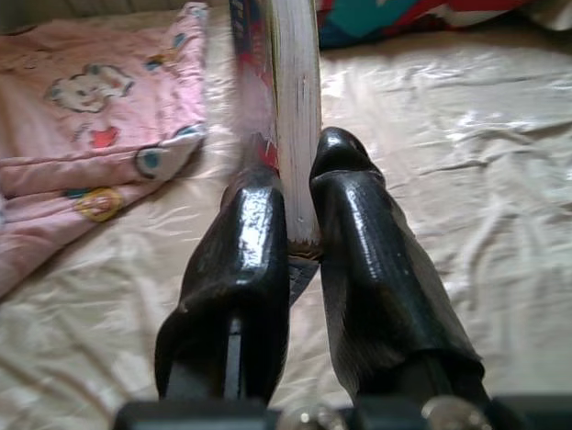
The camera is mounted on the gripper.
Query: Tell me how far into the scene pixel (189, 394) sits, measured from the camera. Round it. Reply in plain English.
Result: Approximately 7 centimetres.
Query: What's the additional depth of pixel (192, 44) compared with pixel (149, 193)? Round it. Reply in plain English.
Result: Pixel (192, 44) is 30 centimetres farther back.
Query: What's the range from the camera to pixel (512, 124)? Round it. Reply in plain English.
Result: I'd estimate 75 centimetres.
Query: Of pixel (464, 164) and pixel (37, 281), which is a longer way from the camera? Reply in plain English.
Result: Pixel (464, 164) sits farther back.
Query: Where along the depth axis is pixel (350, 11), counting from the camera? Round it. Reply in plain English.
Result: 92 centimetres.
